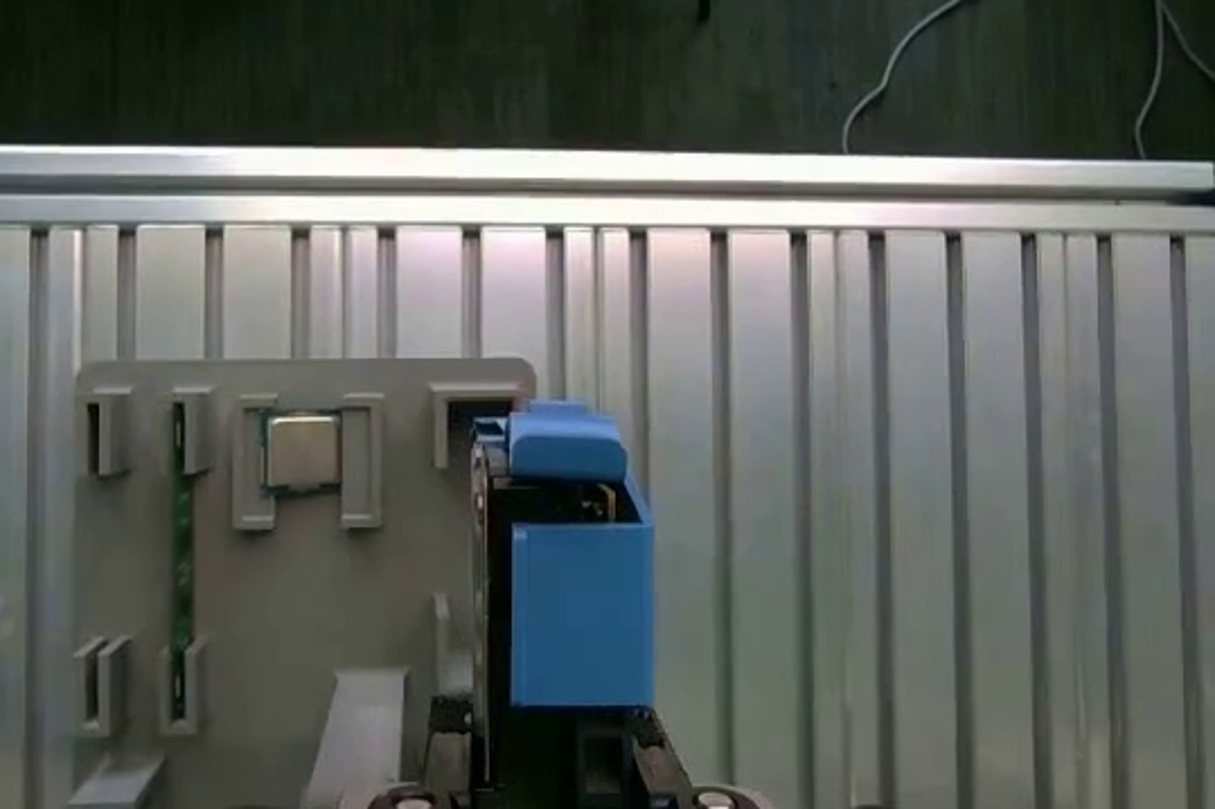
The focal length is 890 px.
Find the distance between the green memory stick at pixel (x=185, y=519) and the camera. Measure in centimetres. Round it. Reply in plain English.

From where the picture was taken, the green memory stick at pixel (x=185, y=519) is about 39 cm away.

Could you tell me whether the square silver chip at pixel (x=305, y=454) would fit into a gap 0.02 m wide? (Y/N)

N.

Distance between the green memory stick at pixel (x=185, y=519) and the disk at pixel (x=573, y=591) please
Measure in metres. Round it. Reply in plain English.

A string stretched from the green memory stick at pixel (x=185, y=519) to the disk at pixel (x=573, y=591) would measure 0.30 m.

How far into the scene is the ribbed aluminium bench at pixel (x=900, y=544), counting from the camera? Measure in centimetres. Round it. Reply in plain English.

The distance between the lens and the ribbed aluminium bench at pixel (x=900, y=544) is 43 cm.

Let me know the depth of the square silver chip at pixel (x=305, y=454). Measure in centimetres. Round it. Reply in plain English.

The range from the camera to the square silver chip at pixel (x=305, y=454) is 39 cm.

